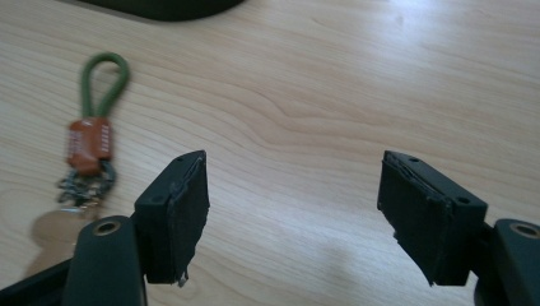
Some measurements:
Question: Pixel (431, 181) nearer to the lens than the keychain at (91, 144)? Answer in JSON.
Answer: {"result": true}

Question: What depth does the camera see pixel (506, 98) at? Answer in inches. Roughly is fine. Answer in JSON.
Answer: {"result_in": 7}

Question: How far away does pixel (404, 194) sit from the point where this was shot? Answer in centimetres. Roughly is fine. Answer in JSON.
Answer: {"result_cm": 9}

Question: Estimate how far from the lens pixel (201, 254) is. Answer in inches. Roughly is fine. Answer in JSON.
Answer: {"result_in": 6}

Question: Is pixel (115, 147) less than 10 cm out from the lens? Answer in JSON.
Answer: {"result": false}

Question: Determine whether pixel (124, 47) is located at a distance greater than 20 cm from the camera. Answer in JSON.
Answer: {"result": true}

